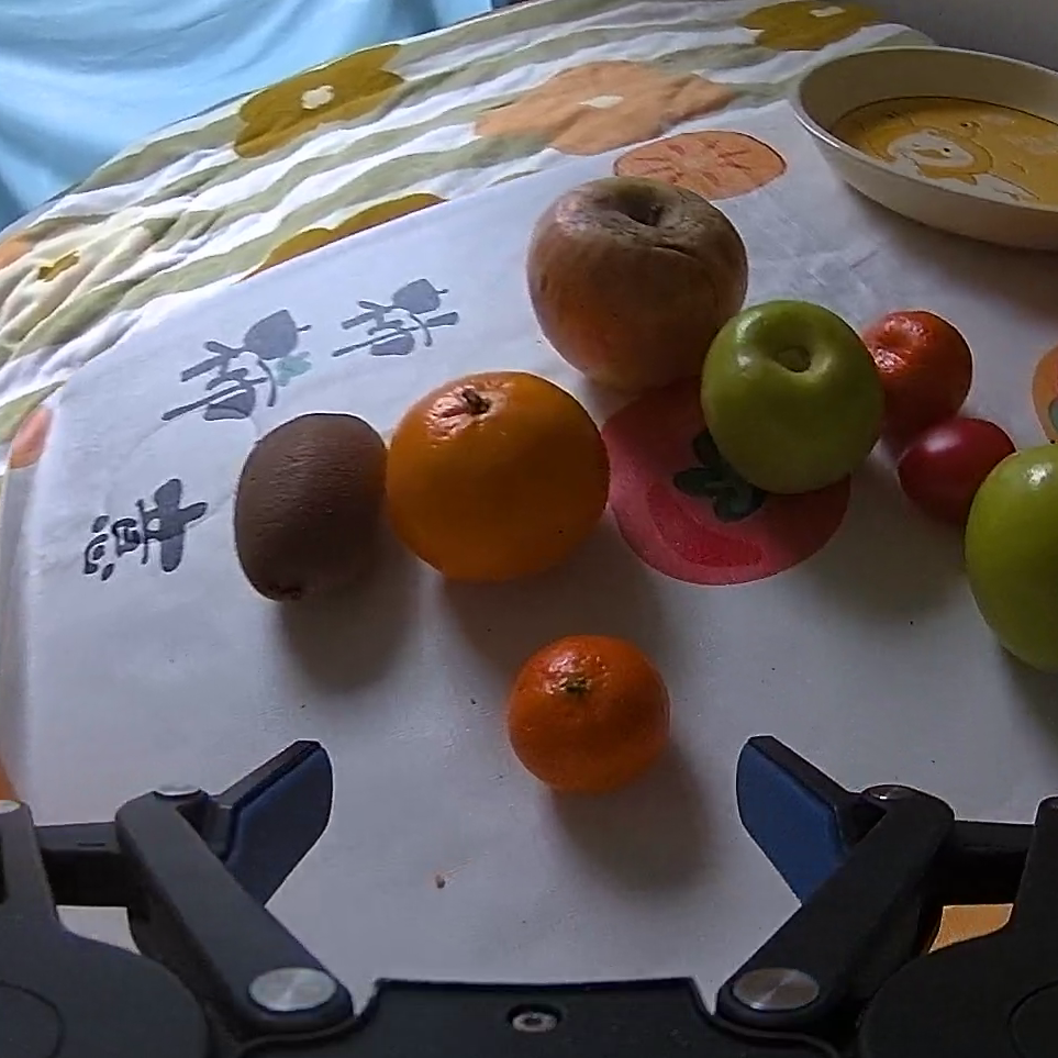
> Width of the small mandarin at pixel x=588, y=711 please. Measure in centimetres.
3.7 centimetres
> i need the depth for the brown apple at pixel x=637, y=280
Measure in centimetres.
22.4 centimetres
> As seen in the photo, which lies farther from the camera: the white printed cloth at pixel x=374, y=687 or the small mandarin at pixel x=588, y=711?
the white printed cloth
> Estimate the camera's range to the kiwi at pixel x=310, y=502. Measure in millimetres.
223 millimetres
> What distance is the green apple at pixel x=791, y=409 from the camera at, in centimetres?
20.0 centimetres
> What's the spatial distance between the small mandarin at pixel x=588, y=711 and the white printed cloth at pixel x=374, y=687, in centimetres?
7.3 centimetres
